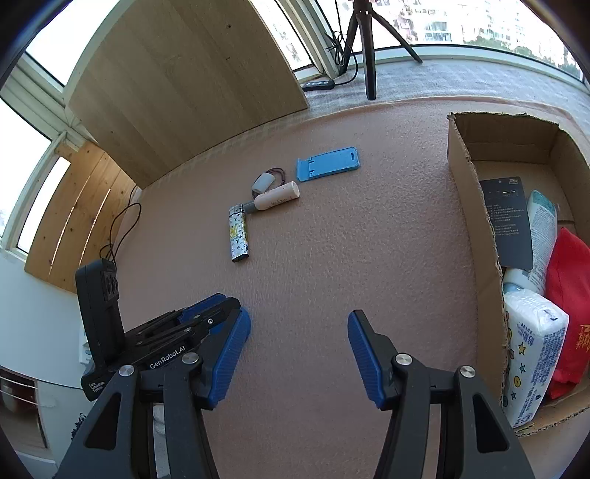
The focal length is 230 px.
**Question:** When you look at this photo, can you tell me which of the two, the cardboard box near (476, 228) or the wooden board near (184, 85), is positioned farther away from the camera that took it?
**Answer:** The wooden board

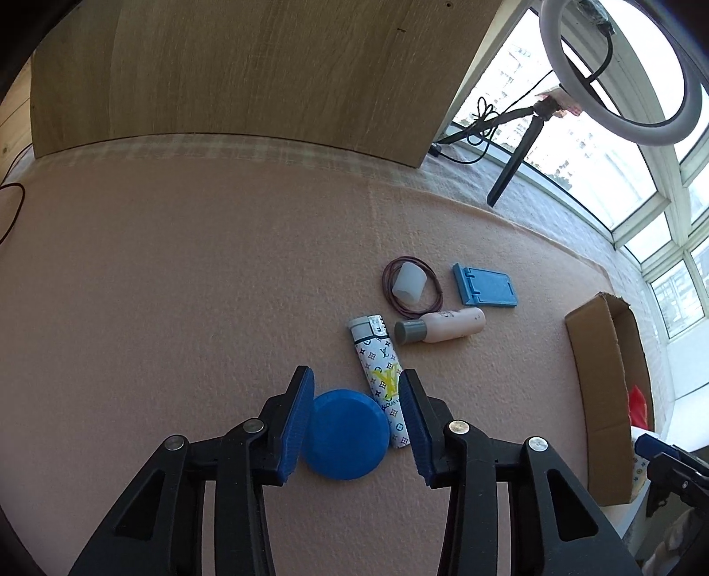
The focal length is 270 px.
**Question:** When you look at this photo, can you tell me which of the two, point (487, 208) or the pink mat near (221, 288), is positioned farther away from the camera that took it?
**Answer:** Point (487, 208)

